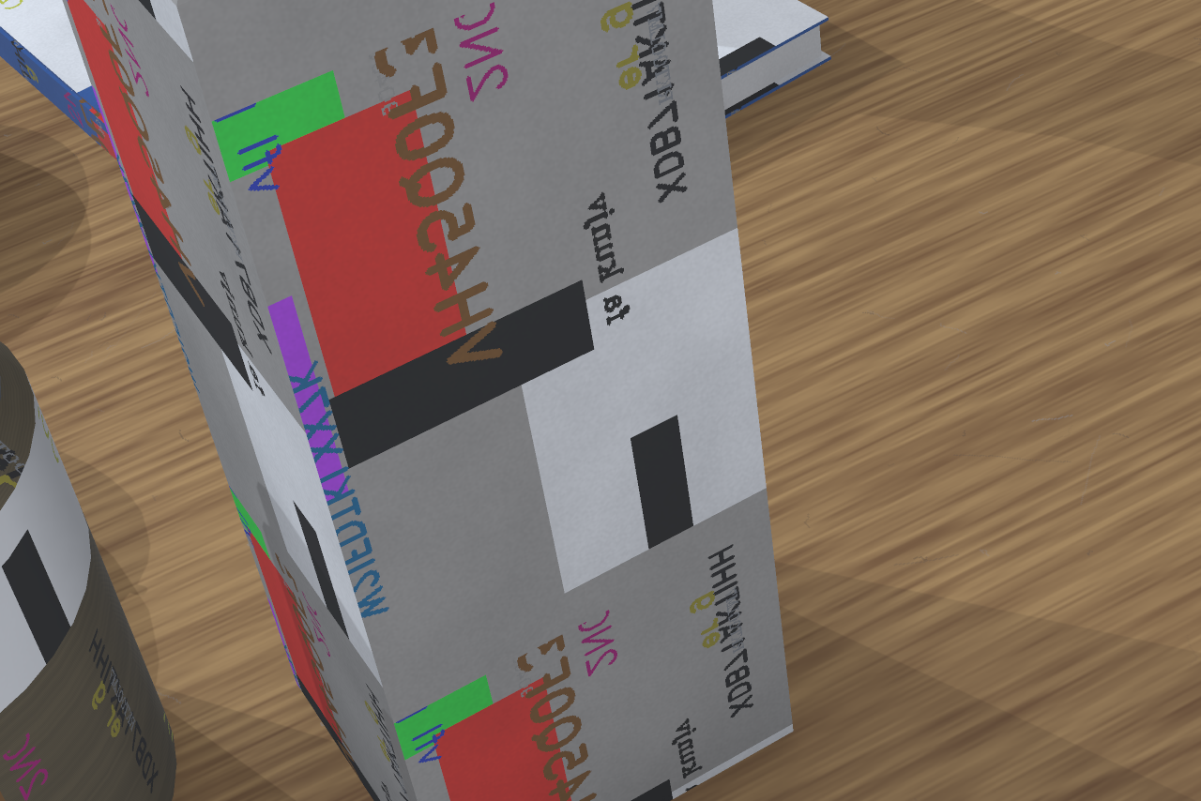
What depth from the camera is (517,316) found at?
317mm

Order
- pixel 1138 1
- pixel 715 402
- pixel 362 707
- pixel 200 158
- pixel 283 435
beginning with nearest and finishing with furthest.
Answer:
pixel 200 158 → pixel 283 435 → pixel 715 402 → pixel 362 707 → pixel 1138 1

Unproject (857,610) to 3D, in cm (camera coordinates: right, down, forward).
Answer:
(5.1, 4.2, 43.2)

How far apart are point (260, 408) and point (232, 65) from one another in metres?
0.076

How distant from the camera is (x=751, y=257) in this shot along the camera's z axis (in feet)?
1.698

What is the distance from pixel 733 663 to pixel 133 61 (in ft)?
0.513

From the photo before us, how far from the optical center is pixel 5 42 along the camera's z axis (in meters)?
0.618

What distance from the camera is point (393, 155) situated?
28.9 centimetres

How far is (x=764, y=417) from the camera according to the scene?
18.74 inches

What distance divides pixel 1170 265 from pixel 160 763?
0.821 feet

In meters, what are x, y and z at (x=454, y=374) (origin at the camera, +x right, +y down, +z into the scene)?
(-0.021, -0.004, 0.316)

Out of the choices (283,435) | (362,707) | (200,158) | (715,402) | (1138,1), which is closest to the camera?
(200,158)

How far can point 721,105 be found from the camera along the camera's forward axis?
315mm

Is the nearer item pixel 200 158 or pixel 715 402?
pixel 200 158

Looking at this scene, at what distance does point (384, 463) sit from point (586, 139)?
5.6 cm

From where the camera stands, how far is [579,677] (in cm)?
36.9

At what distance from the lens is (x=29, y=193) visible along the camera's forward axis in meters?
0.577

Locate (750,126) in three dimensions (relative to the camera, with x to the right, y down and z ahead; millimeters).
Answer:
(38, -70, 557)

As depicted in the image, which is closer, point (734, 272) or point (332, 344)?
point (332, 344)

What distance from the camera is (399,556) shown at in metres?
0.331

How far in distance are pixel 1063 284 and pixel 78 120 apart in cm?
27.2

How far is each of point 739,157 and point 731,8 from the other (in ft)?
0.164

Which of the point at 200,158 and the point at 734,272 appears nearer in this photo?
the point at 200,158
